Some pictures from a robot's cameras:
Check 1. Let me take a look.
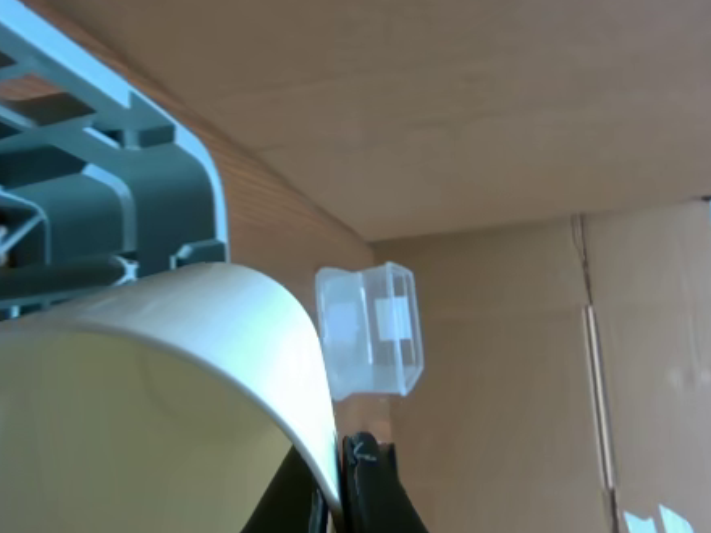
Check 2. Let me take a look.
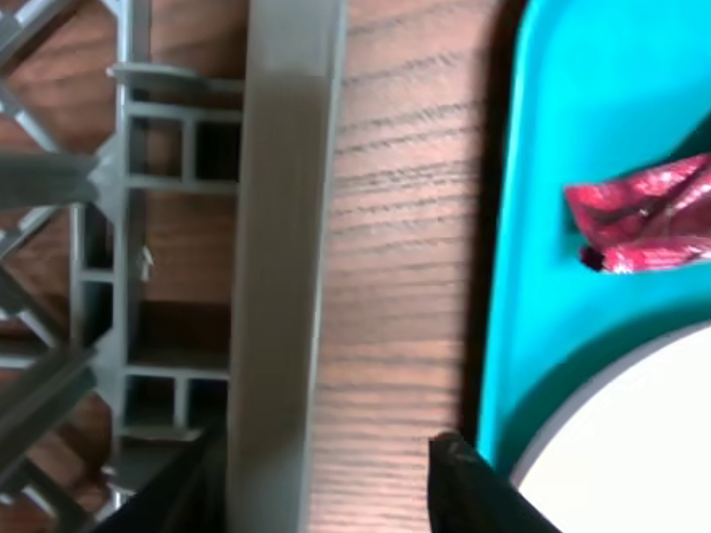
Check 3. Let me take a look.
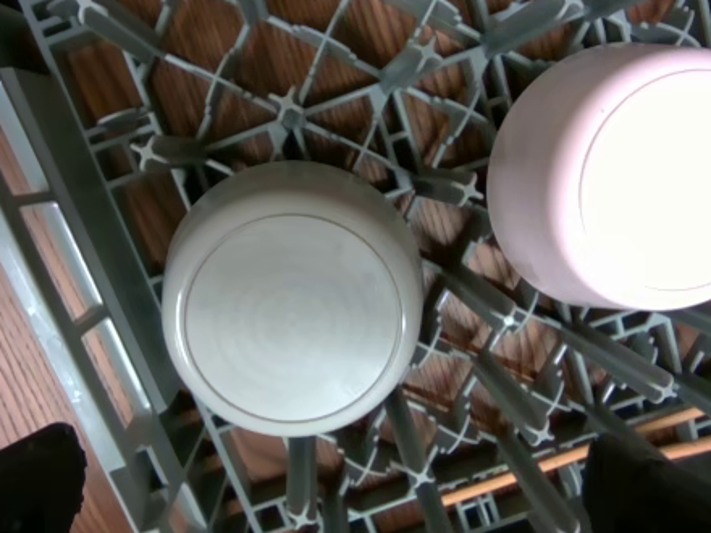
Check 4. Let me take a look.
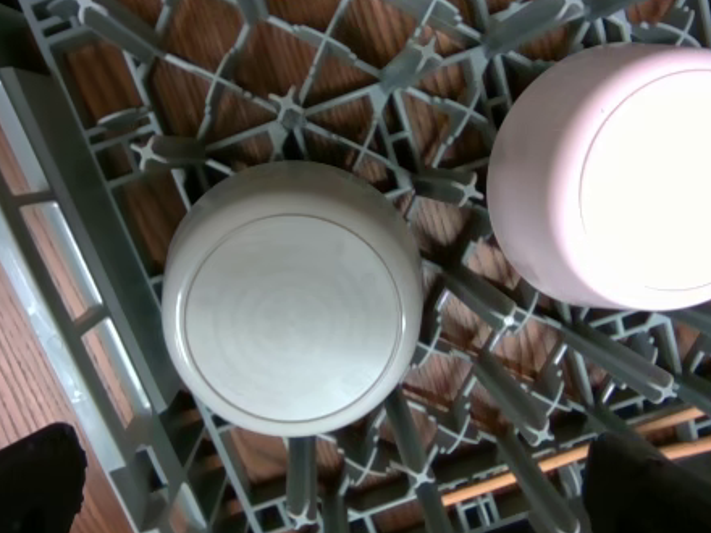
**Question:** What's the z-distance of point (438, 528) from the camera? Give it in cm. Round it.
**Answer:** 26cm from the camera.

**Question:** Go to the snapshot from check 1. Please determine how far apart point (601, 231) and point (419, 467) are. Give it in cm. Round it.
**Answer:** approx 67cm

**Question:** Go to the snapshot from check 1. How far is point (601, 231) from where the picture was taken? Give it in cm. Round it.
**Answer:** About 116cm from the camera.

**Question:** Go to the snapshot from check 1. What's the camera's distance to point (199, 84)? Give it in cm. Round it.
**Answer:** That's 39cm.

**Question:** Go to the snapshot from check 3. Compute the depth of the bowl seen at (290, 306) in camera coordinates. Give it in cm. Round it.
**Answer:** Estimated at 19cm.

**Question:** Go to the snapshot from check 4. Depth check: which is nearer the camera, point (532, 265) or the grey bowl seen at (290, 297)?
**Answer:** The grey bowl seen at (290, 297) is closer to the camera.

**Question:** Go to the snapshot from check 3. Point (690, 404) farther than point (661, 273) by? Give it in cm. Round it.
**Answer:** 8cm behind.

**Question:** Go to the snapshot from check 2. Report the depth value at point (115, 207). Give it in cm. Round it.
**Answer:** It's 15cm away.

